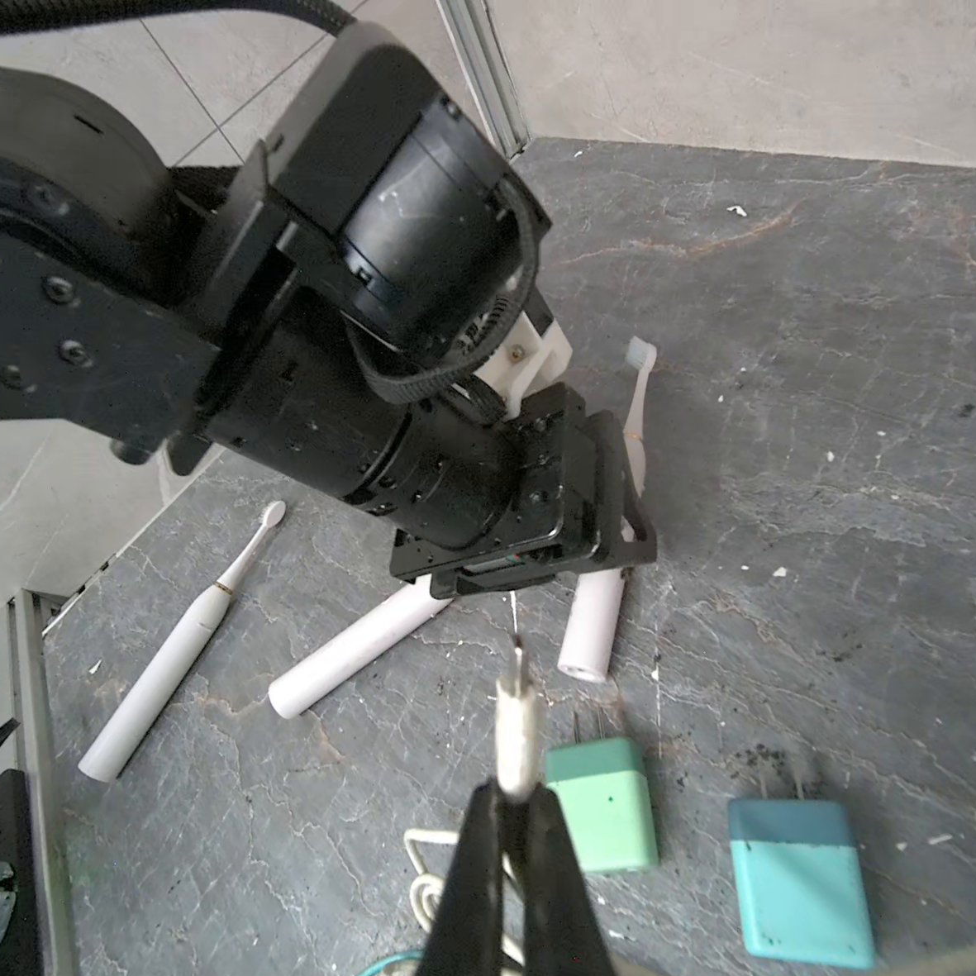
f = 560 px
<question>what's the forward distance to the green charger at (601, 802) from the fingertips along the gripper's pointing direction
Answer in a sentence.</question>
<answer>The approach depth from the fingertips to the green charger at (601, 802) is about 9.1 cm.</answer>
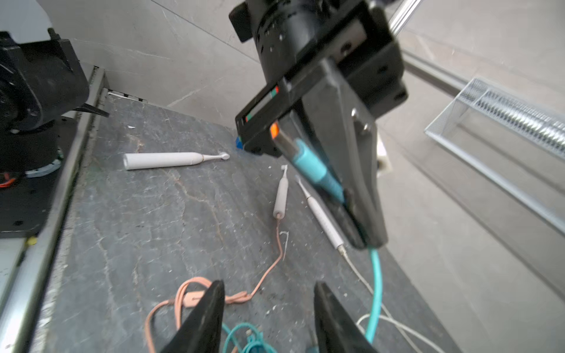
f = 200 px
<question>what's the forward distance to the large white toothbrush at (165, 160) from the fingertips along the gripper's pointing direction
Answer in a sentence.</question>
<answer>The approach depth from the fingertips to the large white toothbrush at (165, 160) is about 26.3 cm.</answer>
